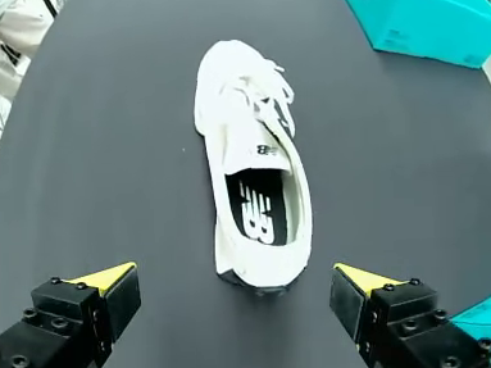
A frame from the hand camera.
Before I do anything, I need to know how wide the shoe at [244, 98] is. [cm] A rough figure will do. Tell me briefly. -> Probably around 7 cm.
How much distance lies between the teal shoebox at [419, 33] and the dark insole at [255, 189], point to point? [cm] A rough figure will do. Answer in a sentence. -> It comes to 38 cm.
